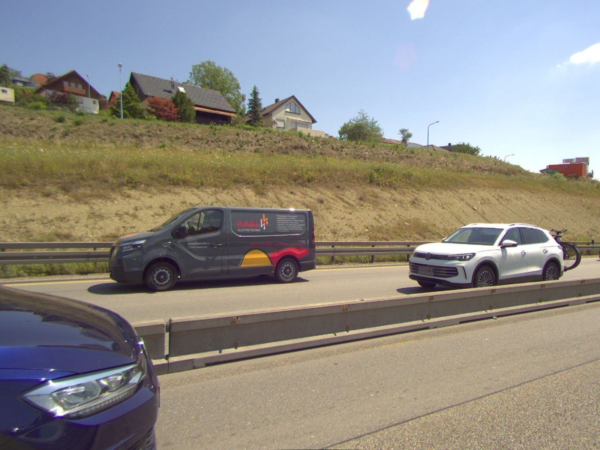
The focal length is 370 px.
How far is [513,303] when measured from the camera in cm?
650

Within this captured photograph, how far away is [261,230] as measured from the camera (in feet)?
30.9

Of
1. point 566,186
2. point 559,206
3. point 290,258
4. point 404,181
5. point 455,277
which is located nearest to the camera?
point 455,277

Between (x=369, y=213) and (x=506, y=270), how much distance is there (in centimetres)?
1443

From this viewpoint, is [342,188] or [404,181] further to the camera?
[404,181]

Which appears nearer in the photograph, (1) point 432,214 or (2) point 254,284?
(2) point 254,284

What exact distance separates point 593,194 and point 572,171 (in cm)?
3161

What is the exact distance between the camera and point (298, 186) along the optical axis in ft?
75.3

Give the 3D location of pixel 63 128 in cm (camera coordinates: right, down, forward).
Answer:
(-1938, -762, 3167)

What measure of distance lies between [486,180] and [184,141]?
1158 inches

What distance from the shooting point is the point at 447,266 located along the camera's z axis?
8.59m

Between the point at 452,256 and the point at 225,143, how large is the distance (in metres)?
30.9

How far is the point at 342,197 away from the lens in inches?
917

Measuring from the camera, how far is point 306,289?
847 cm

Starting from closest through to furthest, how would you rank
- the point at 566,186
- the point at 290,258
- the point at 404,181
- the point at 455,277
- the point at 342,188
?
the point at 455,277
the point at 290,258
the point at 342,188
the point at 404,181
the point at 566,186

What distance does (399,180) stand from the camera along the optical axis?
28.9m

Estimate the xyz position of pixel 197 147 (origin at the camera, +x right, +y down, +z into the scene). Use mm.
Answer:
(-9298, -6802, 34348)

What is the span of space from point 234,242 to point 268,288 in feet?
4.86

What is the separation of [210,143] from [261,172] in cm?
1495

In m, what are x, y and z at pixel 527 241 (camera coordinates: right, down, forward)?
(5.42, 0.37, 8.49)

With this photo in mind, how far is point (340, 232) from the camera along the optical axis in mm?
19848

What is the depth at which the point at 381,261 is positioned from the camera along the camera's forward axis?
47.6 ft

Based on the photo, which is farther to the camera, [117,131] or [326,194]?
[117,131]
